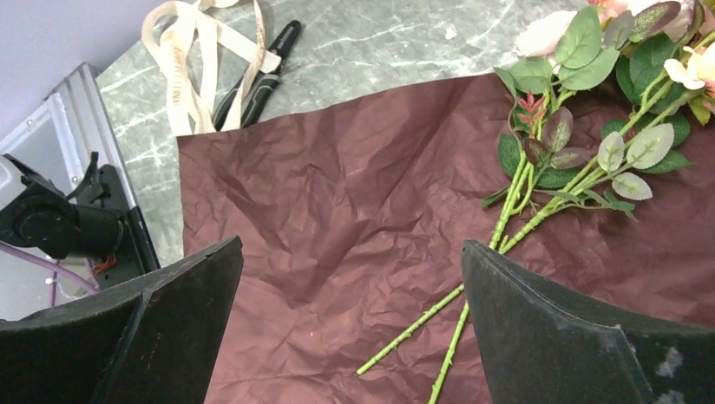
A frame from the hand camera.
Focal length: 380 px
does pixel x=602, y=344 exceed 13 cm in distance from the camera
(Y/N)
N

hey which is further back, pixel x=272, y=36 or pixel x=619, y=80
pixel x=272, y=36

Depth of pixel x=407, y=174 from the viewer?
37.4 cm

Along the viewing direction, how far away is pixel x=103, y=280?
47.6 cm

